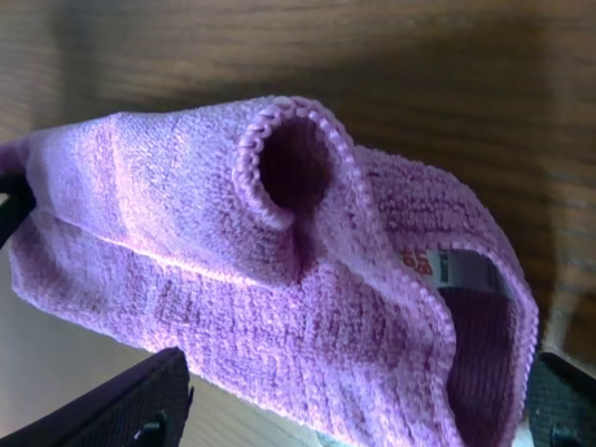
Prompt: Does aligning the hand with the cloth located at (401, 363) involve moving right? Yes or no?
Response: yes

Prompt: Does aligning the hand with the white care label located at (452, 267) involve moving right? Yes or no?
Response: yes

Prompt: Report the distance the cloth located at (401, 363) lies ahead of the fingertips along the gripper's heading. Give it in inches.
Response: 0.4 inches

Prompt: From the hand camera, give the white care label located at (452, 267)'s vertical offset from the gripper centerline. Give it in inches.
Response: up by 0.6 inches

